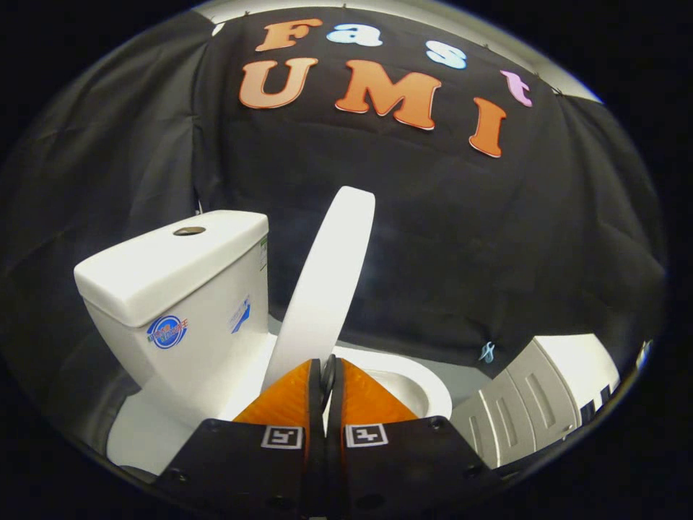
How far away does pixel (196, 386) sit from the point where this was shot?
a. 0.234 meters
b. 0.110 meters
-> a. 0.234 meters
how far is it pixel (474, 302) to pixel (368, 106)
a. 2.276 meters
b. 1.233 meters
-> b. 1.233 meters
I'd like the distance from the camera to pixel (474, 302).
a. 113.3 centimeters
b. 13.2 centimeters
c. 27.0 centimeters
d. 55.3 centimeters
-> a. 113.3 centimeters
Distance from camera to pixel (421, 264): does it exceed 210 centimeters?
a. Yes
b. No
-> b. No
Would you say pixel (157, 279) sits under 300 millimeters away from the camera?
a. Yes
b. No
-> a. Yes
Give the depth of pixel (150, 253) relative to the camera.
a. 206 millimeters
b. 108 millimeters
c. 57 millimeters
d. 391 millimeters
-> a. 206 millimeters
